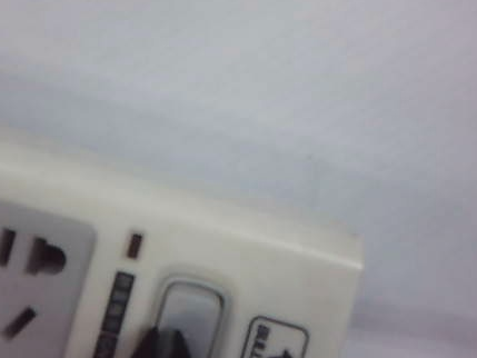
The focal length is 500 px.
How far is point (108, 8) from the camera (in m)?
0.137
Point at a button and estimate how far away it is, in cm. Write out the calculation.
Position in the image: (187, 316)
Edges: (158, 315), (217, 336)
Apparent size = √((217 − 158)² + (336 − 315)²) = 63 px
Physical size ≈ 1.3 cm
Depth = focal length × physical size ÷ apparent size = 500 × 1.3 ÷ 63 = 10.3 cm
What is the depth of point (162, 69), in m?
0.137
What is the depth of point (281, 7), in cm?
13.8
